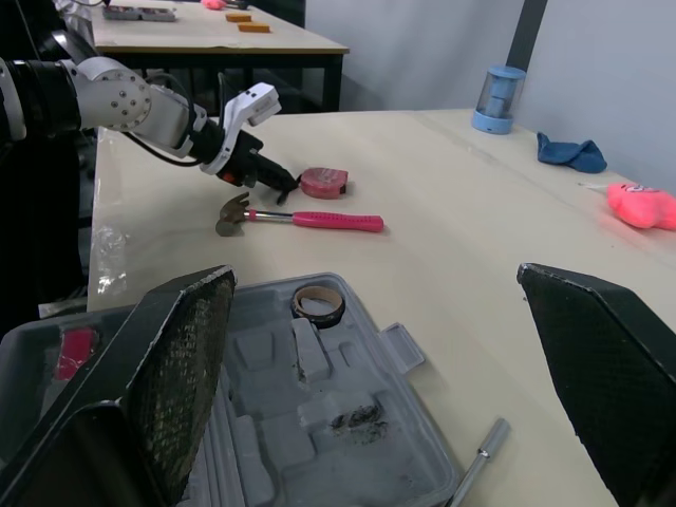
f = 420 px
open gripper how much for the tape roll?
4.4 cm
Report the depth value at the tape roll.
34.9 cm
